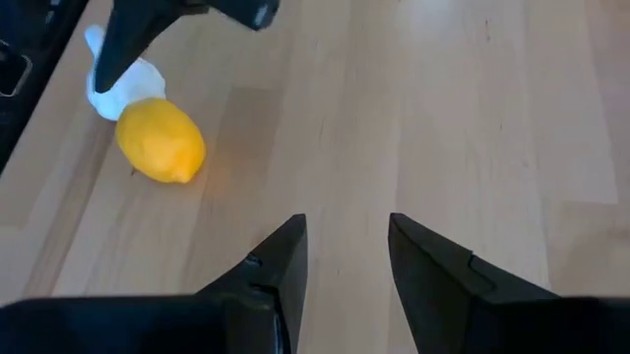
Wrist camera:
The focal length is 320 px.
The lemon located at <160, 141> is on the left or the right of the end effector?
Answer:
Left, as far as I can tell.
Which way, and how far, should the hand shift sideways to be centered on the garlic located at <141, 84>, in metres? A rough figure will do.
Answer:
It comes to 0.14 metres left.
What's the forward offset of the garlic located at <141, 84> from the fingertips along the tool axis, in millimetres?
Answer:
159 millimetres from the fingertips.
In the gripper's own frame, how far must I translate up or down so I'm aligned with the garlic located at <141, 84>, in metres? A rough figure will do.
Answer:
Move 0.04 metres up.
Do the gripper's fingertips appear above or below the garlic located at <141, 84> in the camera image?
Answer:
The gripper's fingertips appear below the garlic located at <141, 84> in the camera image.
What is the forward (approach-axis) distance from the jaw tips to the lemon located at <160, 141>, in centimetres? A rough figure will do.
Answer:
Looks like 11 centimetres.
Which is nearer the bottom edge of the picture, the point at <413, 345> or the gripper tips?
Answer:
The point at <413, 345> is closer to the bottom edge than the gripper tips.
